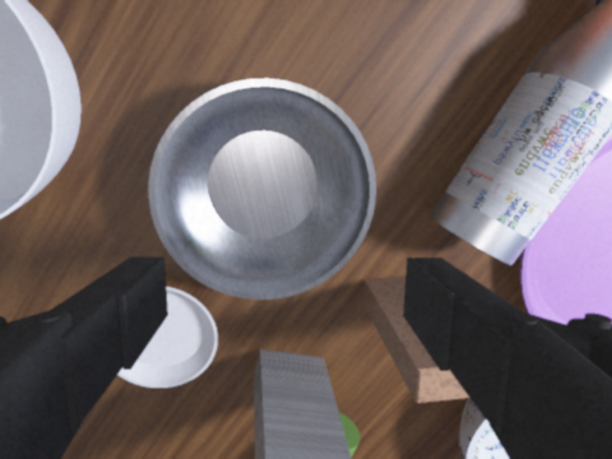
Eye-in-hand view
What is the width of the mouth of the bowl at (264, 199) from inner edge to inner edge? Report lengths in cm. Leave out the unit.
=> 10
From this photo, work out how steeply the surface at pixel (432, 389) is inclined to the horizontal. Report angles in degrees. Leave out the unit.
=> 0
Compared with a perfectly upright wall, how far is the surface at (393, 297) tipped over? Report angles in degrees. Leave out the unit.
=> 0
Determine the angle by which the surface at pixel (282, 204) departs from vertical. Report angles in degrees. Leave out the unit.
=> 90
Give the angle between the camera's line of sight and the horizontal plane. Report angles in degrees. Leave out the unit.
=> 69
